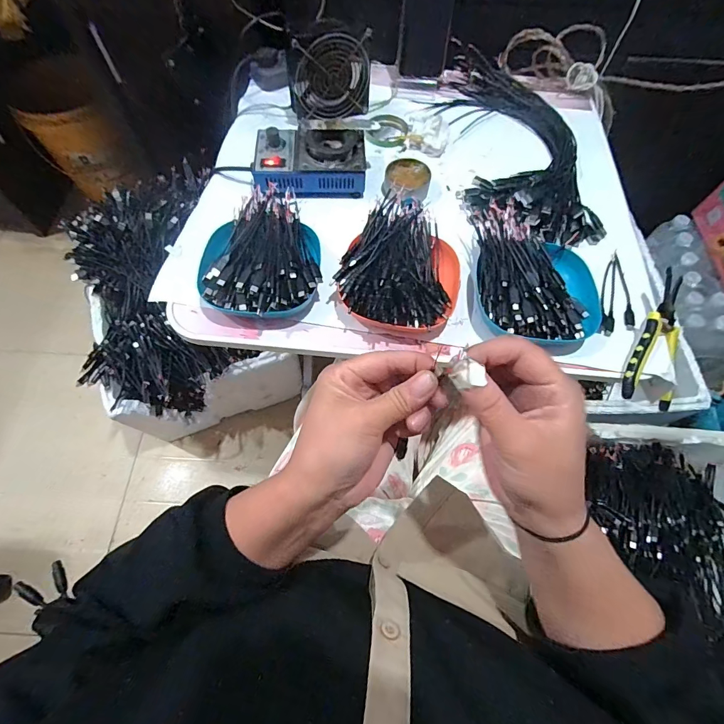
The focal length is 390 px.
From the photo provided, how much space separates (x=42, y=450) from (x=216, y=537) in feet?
2.839

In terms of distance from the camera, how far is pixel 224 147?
1.923ft

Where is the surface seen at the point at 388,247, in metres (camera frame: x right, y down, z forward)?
(0.030, -0.131, 0.443)

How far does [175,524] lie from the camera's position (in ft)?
0.957

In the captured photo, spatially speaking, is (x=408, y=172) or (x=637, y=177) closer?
(x=408, y=172)

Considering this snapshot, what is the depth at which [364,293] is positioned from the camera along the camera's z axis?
420 mm

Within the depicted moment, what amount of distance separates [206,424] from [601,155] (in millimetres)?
906

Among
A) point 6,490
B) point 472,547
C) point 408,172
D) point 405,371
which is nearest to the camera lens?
point 405,371

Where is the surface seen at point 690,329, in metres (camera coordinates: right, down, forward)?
(0.688, -0.068, 0.809)

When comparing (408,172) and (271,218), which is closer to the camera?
(271,218)

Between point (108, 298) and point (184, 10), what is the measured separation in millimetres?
529

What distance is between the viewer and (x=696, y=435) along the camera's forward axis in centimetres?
62.5

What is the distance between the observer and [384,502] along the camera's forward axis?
17.31 inches

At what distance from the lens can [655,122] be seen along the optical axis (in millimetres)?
854

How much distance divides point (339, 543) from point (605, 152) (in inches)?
26.86

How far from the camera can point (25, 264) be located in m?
1.125

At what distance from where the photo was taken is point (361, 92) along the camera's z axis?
0.591 m

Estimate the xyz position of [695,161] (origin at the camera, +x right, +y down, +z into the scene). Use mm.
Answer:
(734, -441, 850)

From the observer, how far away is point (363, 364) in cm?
26.4

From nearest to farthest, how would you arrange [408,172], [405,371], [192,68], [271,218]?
[405,371] → [271,218] → [408,172] → [192,68]

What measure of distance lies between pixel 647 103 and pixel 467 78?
0.498 meters

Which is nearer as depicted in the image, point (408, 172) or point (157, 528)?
point (157, 528)

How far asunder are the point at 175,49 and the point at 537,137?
626mm
